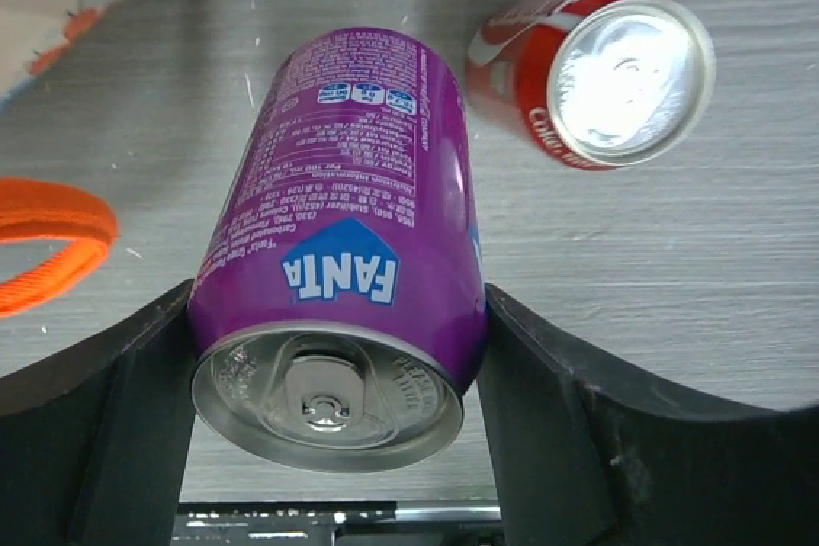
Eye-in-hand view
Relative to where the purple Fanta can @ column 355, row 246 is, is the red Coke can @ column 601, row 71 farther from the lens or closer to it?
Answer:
farther
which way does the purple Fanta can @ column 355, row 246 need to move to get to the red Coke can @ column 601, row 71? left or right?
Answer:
right
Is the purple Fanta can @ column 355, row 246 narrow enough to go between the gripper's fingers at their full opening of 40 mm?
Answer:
no
